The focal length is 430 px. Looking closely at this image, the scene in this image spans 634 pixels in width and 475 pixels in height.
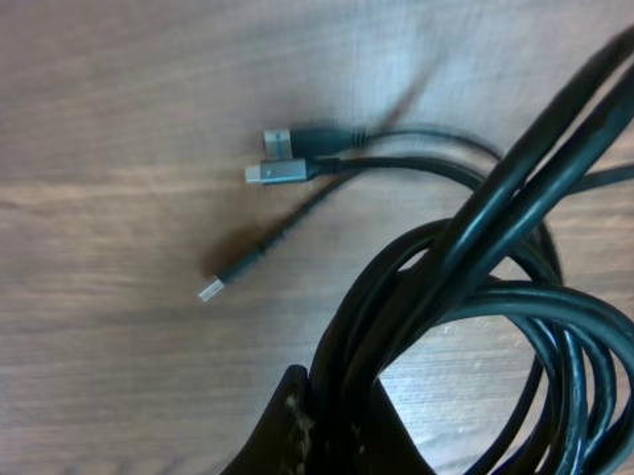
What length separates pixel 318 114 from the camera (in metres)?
0.20

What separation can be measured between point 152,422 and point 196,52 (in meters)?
0.20

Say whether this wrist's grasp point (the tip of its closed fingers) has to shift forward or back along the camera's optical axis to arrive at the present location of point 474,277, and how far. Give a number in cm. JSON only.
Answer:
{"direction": "back", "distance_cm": 2.0}

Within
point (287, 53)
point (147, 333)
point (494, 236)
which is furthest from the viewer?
point (147, 333)

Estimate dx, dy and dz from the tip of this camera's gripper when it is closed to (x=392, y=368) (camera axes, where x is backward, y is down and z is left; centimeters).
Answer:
(-13.9, 3.8, -3.7)

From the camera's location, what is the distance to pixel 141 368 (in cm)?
23.6

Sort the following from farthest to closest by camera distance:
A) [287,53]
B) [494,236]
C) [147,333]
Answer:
[147,333] → [287,53] → [494,236]

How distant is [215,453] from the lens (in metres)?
0.25

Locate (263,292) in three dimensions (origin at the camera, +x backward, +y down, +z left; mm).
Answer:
(-225, 28, 27)

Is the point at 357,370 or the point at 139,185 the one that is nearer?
the point at 357,370

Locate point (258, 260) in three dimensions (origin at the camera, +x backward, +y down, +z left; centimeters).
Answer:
(-22.1, 1.2, 3.0)

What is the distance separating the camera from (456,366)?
9.18 inches

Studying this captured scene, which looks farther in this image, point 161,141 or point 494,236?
point 161,141

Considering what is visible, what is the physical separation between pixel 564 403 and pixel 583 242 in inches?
5.58

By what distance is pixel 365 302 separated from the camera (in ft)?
0.28

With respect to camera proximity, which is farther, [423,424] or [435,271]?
[423,424]

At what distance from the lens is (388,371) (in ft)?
0.77

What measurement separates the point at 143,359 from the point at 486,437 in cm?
19.9

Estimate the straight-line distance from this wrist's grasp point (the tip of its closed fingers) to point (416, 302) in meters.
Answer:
0.03

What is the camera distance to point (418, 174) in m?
0.21

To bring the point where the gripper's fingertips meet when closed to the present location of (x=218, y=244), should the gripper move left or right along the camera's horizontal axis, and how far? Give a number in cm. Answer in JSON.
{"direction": "left", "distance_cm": 5.4}

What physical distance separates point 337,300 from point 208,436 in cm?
10.9

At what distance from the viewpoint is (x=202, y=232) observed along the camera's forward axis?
21.8 cm

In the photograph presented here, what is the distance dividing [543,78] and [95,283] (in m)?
0.24

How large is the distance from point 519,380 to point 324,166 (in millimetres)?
162

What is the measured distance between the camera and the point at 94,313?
22.9 centimetres

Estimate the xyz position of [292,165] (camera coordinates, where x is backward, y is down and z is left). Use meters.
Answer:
(-0.205, -0.034, 0.011)
